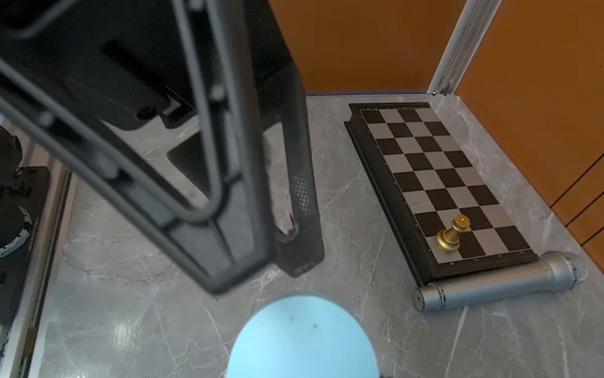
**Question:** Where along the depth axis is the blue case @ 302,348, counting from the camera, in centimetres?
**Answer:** That's 8.7 cm.

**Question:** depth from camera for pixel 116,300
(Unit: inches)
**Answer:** I'd estimate 14.6 in.

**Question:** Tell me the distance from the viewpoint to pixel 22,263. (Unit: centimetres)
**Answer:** It's about 37.3 cm away.

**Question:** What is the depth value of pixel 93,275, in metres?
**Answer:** About 0.383 m.

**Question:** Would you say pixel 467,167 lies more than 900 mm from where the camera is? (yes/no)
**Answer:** no

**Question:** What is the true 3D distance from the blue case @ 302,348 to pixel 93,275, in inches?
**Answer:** Best guess: 14.9 in.

